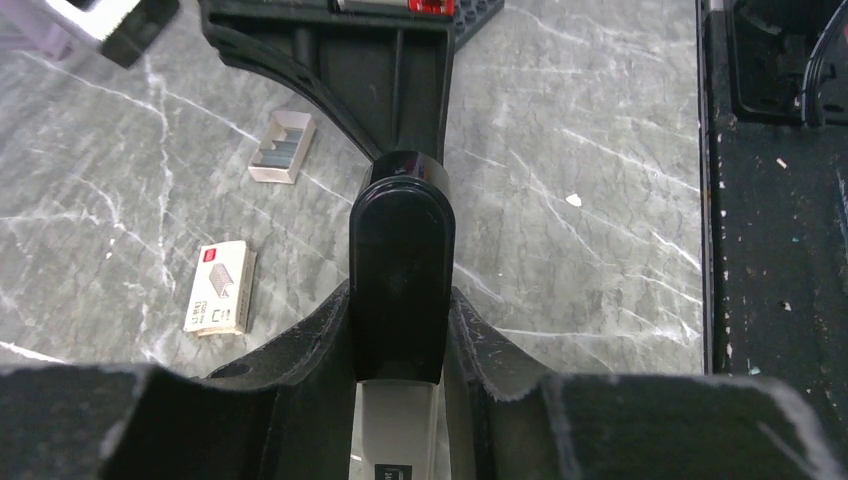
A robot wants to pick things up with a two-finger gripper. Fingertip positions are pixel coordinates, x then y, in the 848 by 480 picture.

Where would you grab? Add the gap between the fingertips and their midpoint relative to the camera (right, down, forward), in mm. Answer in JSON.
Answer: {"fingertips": [[170, 305], [286, 279]], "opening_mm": 72, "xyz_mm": [-116, 30, 257]}

